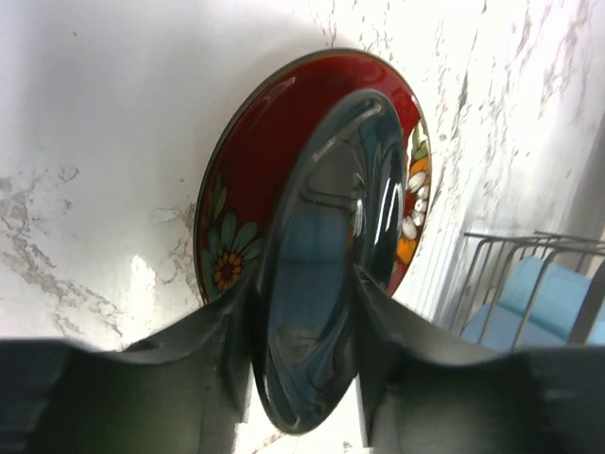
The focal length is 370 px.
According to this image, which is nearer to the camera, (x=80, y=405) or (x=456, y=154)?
(x=80, y=405)

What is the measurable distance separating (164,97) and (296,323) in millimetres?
103

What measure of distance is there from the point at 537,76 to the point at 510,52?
6.2 cm

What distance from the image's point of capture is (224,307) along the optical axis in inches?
3.88

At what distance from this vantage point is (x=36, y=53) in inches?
4.63

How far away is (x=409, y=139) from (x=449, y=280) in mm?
183

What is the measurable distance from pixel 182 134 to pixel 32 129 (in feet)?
0.17

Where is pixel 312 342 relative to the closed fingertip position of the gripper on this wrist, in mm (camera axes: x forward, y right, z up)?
(2, 4, -28)

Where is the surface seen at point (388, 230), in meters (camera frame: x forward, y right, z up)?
(0.187, 0.040, -0.001)

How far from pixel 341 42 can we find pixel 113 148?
123 millimetres

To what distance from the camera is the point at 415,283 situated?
306 mm

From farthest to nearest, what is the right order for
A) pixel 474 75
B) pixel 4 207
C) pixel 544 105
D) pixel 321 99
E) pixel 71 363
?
1. pixel 544 105
2. pixel 474 75
3. pixel 321 99
4. pixel 4 207
5. pixel 71 363

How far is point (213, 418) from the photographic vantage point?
7.1 centimetres

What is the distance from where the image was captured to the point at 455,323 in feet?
1.24

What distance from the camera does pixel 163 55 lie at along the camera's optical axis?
140mm

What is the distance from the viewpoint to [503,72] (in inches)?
11.62

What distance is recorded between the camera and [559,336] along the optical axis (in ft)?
1.05

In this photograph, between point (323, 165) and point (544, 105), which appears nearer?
point (323, 165)

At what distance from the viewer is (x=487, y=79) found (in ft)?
0.93

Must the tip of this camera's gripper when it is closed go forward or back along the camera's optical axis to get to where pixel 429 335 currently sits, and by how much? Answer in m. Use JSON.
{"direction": "back", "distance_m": 0.070}

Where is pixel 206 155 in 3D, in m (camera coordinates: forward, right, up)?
(0.163, -0.045, 0.032)

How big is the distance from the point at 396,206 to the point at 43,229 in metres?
0.15

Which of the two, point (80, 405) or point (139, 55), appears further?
point (139, 55)

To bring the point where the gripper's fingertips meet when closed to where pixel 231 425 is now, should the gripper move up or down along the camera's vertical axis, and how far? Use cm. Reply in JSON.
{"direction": "down", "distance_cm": 2.8}

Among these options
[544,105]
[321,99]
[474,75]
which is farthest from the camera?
[544,105]

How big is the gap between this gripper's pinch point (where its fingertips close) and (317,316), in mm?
19

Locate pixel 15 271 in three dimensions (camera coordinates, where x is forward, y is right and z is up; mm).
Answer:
(131, -105, -16)
